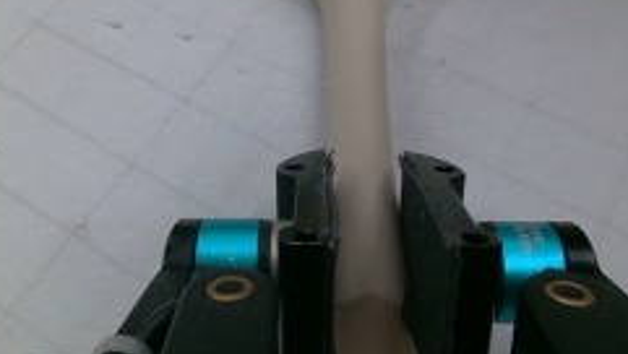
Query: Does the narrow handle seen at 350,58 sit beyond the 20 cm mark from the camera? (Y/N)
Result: N
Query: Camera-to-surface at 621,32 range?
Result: 14.2 cm
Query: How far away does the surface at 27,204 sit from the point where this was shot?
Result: 12.3 cm
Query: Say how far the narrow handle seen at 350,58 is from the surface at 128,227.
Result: 5.9 cm
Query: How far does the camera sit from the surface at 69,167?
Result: 12.7 cm
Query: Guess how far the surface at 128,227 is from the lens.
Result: 12.0 cm
